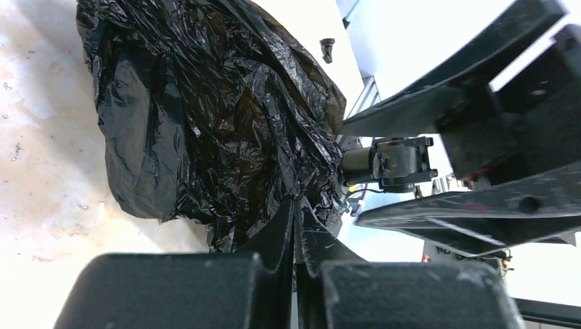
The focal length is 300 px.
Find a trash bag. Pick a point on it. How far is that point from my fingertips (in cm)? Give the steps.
Where the fingertips would meet: pixel (295, 203), depth ~ 14.9 cm
Trash bag: pixel (220, 102), depth ~ 16.0 cm
Ahead = object depth - fingertip depth = 16.0 - 14.9 = 1.1 cm
Right of the fingertips ~ -4.0 cm
Down from the fingertips ~ -5.3 cm
Total distance = sqrt(ahead**2 + right**2 + down**2) = sqrt(1.1**2 + (-4.0)**2 + (-5.3)**2) = 6.7 cm
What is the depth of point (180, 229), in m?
0.27
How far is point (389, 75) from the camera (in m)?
0.72
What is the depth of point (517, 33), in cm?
14.6
